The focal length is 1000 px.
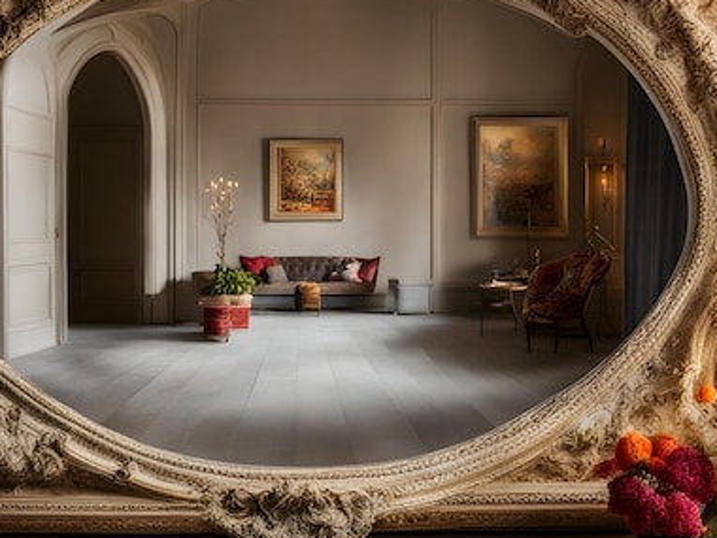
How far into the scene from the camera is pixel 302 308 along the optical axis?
13.4 m

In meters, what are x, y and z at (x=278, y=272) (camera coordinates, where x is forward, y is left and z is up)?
(13.84, 1.11, -0.05)

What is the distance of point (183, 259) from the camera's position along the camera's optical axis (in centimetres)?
1354

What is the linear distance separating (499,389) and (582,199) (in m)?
7.18

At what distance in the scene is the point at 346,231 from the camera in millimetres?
14267

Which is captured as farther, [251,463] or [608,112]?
[608,112]

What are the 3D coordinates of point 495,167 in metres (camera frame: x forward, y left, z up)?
(13.99, -1.92, 1.43)

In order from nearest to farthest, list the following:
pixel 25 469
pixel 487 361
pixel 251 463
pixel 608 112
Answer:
pixel 25 469 → pixel 251 463 → pixel 487 361 → pixel 608 112

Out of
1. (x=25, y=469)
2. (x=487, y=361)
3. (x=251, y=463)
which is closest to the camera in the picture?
(x=25, y=469)

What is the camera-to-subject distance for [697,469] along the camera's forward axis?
3710 millimetres

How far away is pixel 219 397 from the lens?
22.7 feet

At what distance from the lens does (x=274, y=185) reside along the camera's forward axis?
14072 millimetres

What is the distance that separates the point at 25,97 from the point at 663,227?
595 cm

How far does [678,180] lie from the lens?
28.4ft

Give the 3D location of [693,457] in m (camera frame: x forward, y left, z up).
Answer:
(3.73, -1.25, -0.70)

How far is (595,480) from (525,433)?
348mm

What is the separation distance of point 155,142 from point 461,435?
8423 millimetres

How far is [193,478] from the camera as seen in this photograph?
4.03 metres

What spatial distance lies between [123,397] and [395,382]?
2.04 meters

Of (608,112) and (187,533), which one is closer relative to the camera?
(187,533)

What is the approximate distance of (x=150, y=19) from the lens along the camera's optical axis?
1249 centimetres

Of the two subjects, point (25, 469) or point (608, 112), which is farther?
point (608, 112)

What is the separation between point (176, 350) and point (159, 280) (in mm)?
3375
